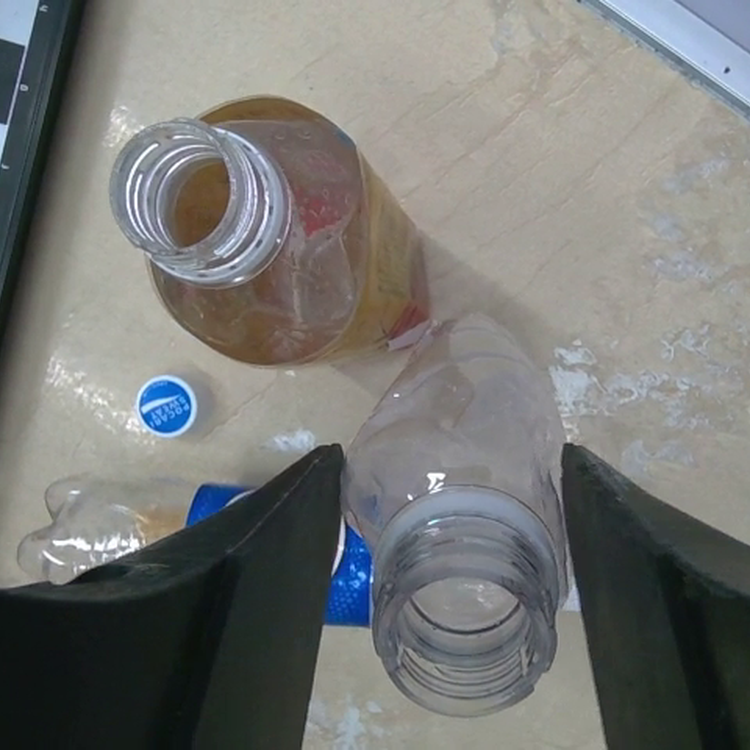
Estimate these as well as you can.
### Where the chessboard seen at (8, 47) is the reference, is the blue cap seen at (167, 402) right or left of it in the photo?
right

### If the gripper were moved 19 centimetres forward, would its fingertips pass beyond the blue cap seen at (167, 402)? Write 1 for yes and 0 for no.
1

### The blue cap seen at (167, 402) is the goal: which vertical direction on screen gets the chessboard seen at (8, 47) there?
down

